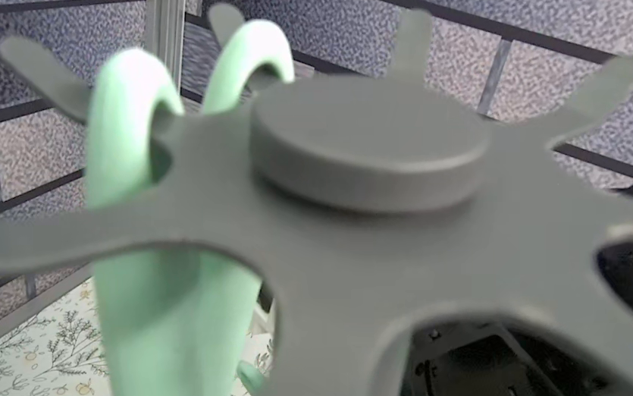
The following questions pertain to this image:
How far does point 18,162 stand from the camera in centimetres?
52.6

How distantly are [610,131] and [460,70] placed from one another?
147 mm

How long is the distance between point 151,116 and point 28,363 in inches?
20.46

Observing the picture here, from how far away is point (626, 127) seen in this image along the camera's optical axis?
47.2cm

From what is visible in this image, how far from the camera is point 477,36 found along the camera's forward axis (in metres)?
0.495

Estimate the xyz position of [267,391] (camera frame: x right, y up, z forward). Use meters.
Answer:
(-0.006, -0.022, 0.063)

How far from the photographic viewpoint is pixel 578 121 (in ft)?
0.322

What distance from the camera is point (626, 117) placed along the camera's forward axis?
1.539ft

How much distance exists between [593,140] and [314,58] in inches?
11.61

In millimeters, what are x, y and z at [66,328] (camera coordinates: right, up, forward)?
(-271, -133, 550)

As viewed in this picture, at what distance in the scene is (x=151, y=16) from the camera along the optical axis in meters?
0.609

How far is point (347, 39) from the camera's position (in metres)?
0.552

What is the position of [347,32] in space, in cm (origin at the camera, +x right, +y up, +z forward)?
(3.4, 16.7, 54.9)

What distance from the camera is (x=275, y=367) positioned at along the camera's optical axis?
6.4 centimetres

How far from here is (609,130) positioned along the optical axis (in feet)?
1.565
